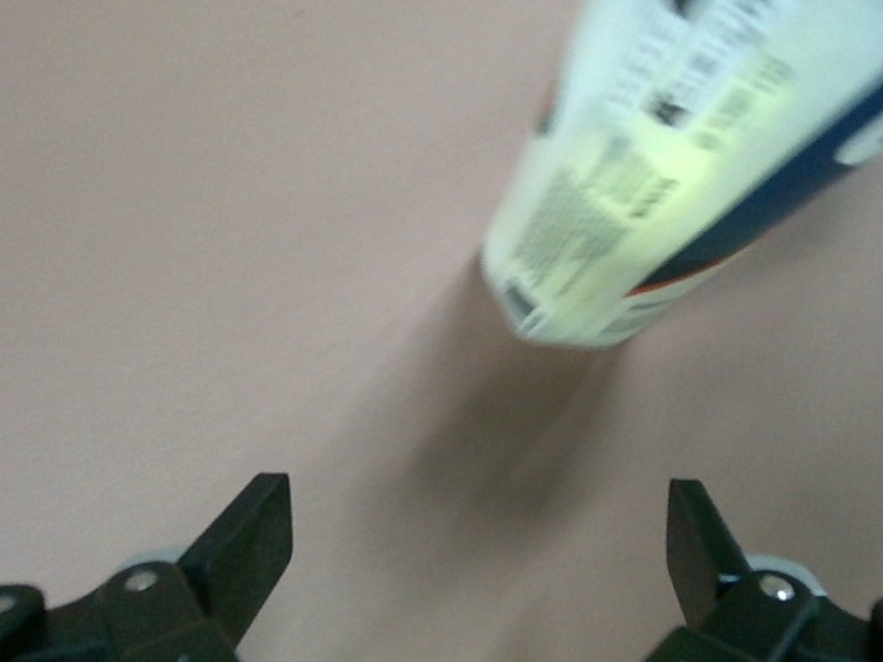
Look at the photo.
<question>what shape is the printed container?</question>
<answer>It looks roughly cylindrical, with a rounded edge at the visible end.</answer>
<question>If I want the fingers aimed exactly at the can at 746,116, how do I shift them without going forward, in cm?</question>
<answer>5.3 to the right and 9.5 up</answer>
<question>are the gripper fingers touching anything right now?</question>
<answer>No, both fingers are open with nothing held between them.</answer>
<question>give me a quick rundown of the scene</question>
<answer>A pale container with printed labels and a dark blue section comes in from the upper right, slightly blurry, over a plain pinkish-beige surface. It casts a soft shadow below it. Two black gripper fingers show at the bottom left and bottom right, with empty space between them.</answer>
